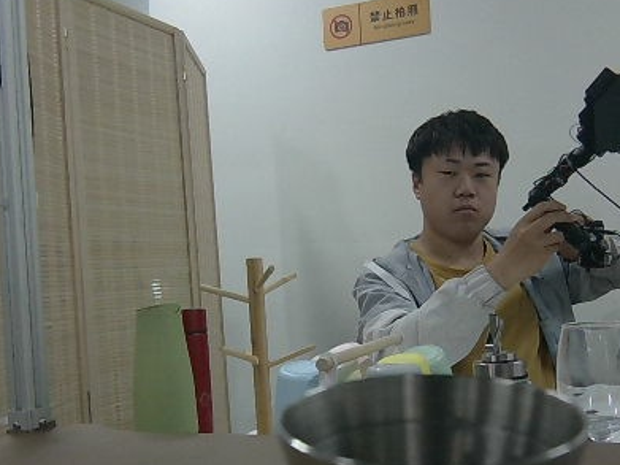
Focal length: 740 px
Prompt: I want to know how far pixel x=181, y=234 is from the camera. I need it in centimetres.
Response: Around 200.7 centimetres

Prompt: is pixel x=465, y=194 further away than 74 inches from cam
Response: No

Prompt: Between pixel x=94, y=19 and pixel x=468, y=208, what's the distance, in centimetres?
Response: Around 99.6 centimetres

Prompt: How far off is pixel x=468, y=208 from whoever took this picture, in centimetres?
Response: Around 138.8 centimetres

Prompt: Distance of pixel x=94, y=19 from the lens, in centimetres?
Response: Around 178.9 centimetres

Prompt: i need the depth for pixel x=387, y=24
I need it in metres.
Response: Around 2.661 metres

